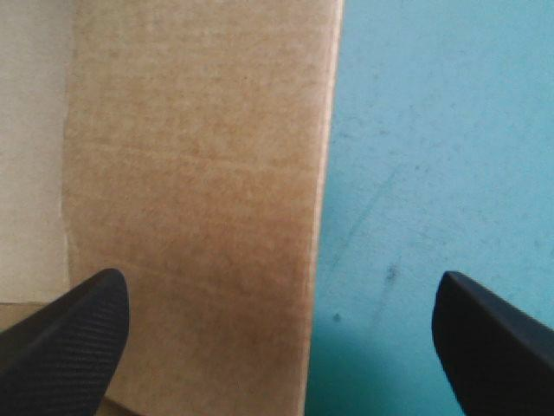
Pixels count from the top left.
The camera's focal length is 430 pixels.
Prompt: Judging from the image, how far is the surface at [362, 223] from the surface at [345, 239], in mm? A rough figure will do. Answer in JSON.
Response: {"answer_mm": 13}

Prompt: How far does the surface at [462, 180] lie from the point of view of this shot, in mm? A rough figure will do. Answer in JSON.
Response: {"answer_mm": 233}

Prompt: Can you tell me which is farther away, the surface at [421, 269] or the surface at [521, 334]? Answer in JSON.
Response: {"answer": "surface at [421, 269]"}

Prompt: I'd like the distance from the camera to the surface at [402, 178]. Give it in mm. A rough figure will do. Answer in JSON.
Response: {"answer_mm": 231}

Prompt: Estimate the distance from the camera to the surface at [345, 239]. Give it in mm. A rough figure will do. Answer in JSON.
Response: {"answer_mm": 232}

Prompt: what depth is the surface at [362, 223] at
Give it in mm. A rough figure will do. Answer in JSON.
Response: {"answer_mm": 232}

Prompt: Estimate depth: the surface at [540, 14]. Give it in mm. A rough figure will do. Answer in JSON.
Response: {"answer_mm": 228}

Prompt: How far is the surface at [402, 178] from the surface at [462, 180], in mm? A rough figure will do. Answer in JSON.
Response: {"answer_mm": 33}

